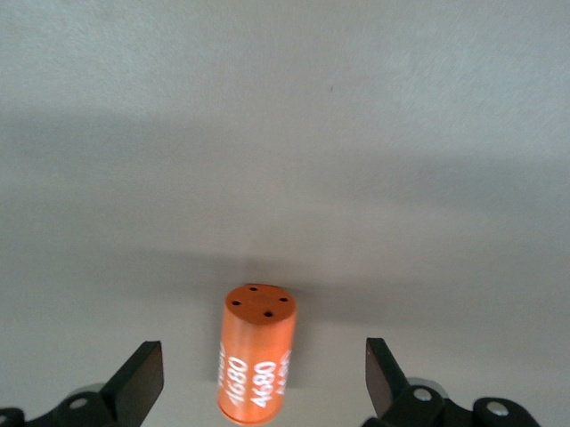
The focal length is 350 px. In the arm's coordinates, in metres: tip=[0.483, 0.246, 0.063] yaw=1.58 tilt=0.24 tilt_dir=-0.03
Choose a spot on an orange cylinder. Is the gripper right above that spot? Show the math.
Orange cylinder: at (260, 311)
Spot straight below the gripper: (273, 275)
Offset right in the image ≈ -0.006 m
Offset up in the image ≈ -0.009 m
Image right, in the arm's axes = (cos(yaw), sin(yaw)) = (cos(1.58), sin(1.58)) = (-0.009, 1.000)
Image up, in the arm's axes = (-sin(yaw), cos(yaw)) = (-1.000, -0.009)
Move = offset right × image right + offset up × image up = -0.006 × (-0.009, 1.000) + (-0.009) × (-1.000, -0.009) = (0.009, -0.006) m
New position = tip + move = (0.483, 0.246) + (0.009, -0.006) = (0.492, 0.240) m
Distance to move = √(0.009² + (-0.006)²) = 0.011 m
Lined up (within 0.02 m)? 0.011 < 0.02, so yes
